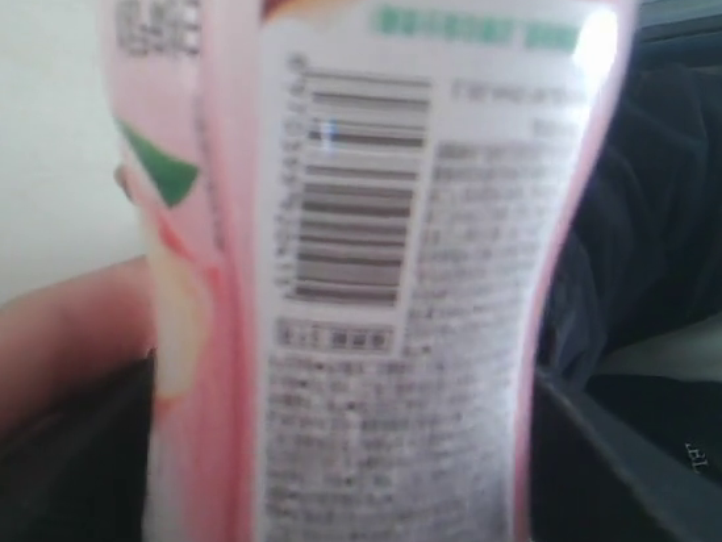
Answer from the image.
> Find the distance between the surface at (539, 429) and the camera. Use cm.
Its depth is about 10.8cm.
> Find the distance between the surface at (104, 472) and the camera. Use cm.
Its depth is about 8.9cm.
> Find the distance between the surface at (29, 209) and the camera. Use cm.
Its depth is about 21.1cm.
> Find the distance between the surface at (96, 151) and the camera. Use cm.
Its depth is about 23.0cm.
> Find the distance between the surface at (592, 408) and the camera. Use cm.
Its depth is about 10.0cm.
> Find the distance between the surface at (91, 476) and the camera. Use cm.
Its depth is about 8.4cm.
